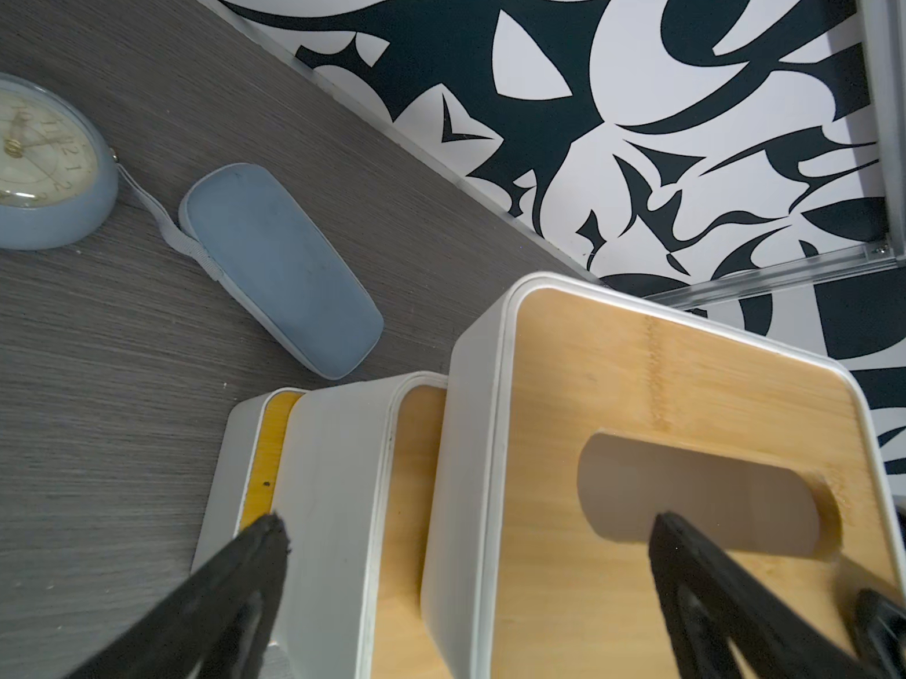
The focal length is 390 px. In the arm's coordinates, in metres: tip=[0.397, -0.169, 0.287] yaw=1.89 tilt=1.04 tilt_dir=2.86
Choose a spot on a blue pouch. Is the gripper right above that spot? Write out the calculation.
Blue pouch: at (281, 267)
Where the gripper would land: (235, 491)
Gap right in the picture ≈ 0.017 m
Gap up in the picture ≈ 0.149 m
Picture right, in the arm's axes = (cos(yaw), sin(yaw)) = (cos(1.89), sin(1.89)) = (-0.314, 0.949)
Picture up, in the arm's axes = (-sin(yaw), cos(yaw)) = (-0.949, -0.314)
Move = gap right * picture right + gap up * picture up = 0.017 * (-0.314, 0.949) + 0.149 * (-0.949, -0.314) = (-0.147, -0.031) m
New position = tip + move = (0.397, -0.169) + (-0.147, -0.031) = (0.250, -0.200) m
Distance to move = sqrt((-0.147)^2 + (-0.031)^2) = 0.150 m
Lined up (within 0.02 m)? 0.150 >= 0.02, so no
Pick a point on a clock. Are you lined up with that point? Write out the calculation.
Clock: at (4, 158)
Where the gripper would land: (235, 491)
Gap right in the picture ≈ -0.129 m
Gap up in the picture ≈ 0.155 m
Picture right, in the arm's axes = (cos(yaw), sin(yaw)) = (cos(1.89), sin(1.89)) = (-0.314, 0.949)
Picture up, in the arm's axes = (-sin(yaw), cos(yaw)) = (-0.949, -0.314)
Move = gap right * picture right + gap up * picture up = -0.129 * (-0.314, 0.949) + 0.155 * (-0.949, -0.314) = (-0.107, -0.171) m
New position = tip + move = (0.397, -0.169) + (-0.107, -0.171) = (0.290, -0.340) m
Distance to move = sqrt((-0.107)^2 + (-0.171)^2) = 0.202 m
Lined up (within 0.02 m)? 0.202 >= 0.02, so no
